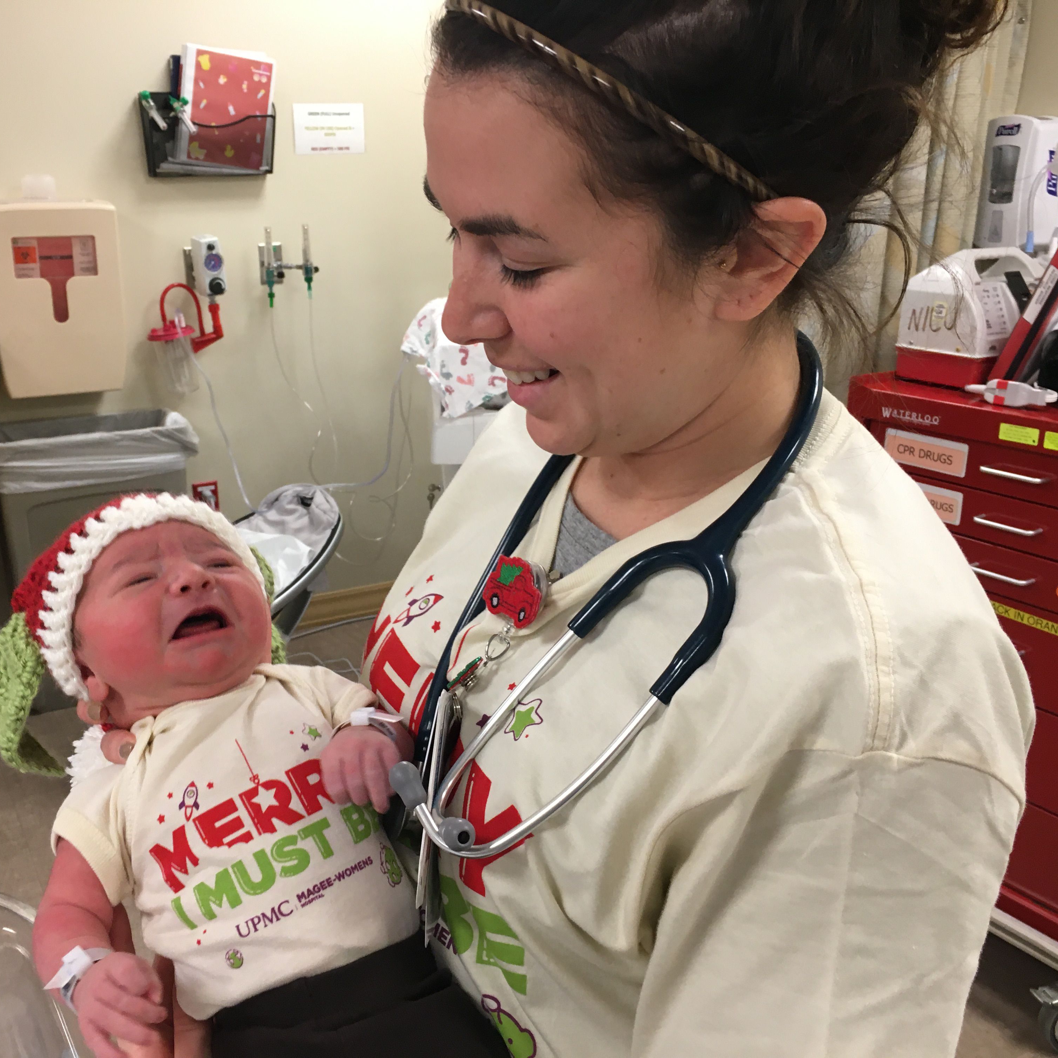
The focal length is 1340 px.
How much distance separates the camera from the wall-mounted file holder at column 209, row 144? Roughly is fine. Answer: 3.3 meters
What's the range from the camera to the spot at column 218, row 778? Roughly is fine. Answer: 1.4 meters
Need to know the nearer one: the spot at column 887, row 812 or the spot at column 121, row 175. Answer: the spot at column 887, row 812
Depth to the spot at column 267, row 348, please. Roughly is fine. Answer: 3.6 meters
